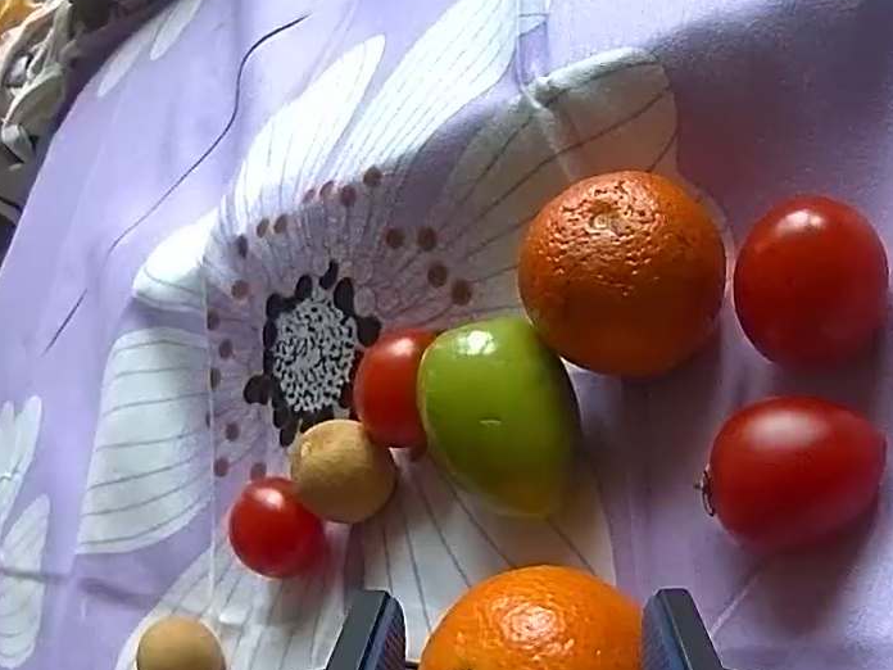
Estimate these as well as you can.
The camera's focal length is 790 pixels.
Question: Suppose the picture is shown in a mirror. Does the orange located at <625, 261> then appear on the right?
Answer: no

Question: In image coordinates where x increases rightward, what sign, positive or negative, does the horizontal displacement from the red tomato located at <810, 266> to the green fruit located at <497, 404> have?
Answer: negative

Question: In a left-to-right mirrored copy of this picture, which half holds the orange located at <625, 261>: left or right?
Answer: left

